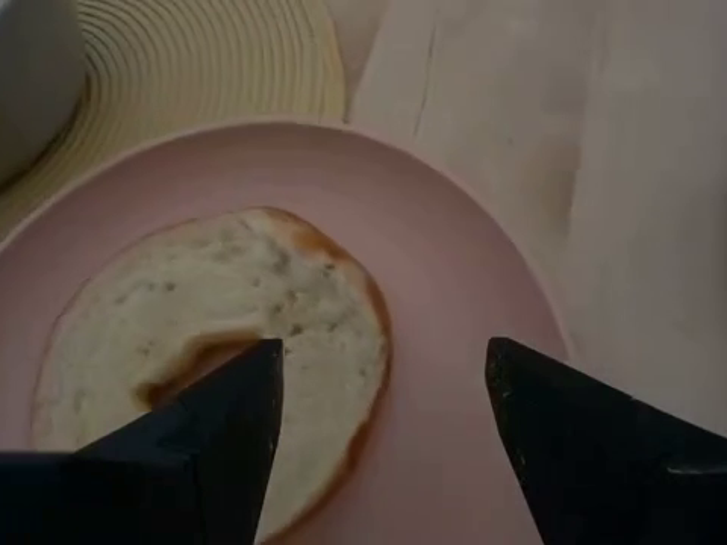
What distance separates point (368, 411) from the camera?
0.14 metres

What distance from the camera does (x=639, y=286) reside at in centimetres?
16.4

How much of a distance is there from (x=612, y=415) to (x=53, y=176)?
235 mm

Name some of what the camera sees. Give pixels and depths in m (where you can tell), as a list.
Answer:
- round pink plate (468,273): 0.161 m
- pale toast round (217,356)

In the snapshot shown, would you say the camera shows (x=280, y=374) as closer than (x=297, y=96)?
Yes

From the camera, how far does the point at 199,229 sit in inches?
6.22

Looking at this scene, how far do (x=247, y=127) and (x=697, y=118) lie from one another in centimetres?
17.0

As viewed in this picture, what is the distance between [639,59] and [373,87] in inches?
4.38

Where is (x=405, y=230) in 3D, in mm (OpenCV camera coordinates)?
(14, -14, 170)

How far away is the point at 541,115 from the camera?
0.654 feet

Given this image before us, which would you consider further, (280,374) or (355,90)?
(355,90)

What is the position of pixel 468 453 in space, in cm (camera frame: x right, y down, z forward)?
(3.2, 5.5, 14.8)

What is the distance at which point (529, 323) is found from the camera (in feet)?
0.48

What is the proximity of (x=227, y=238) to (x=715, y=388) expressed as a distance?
6.12 inches

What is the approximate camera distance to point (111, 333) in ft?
0.50

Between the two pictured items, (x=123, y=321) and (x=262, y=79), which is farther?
(x=262, y=79)

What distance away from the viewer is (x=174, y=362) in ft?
0.48

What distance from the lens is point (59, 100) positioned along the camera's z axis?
0.21 metres
